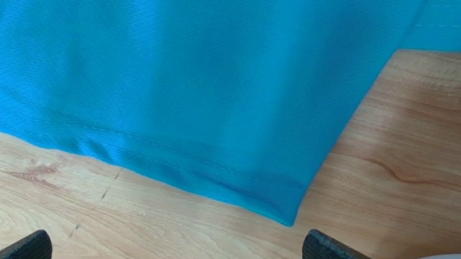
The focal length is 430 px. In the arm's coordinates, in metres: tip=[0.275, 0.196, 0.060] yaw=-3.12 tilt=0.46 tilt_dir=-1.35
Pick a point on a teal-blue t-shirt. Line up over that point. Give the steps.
Teal-blue t-shirt: pixel (181, 60)
Going straight down, the gripper lands at: (190, 180)
Offset right in the picture ≈ -0.003 m
Offset up in the picture ≈ 0.052 m
Picture right, in the arm's axes = (cos(yaw), sin(yaw)) = (cos(-3.12), sin(-3.12)) = (-1.000, -0.022)
Picture up, in the arm's axes = (-sin(yaw), cos(yaw)) = (0.022, -1.000)
Move = offset right × picture right + offset up × picture up = -0.003 × (-1.000, -0.022) + 0.052 × (0.022, -1.000) = (0.004, -0.052) m
Target = tip + move = (0.275, 0.196) + (0.004, -0.052) = (0.279, 0.144) m
Length of the move = √(0.004² + (-0.052)²) = 0.052 m
Lined up before the move (within 0.02 m)? 0.052 ≥ 0.02, so no
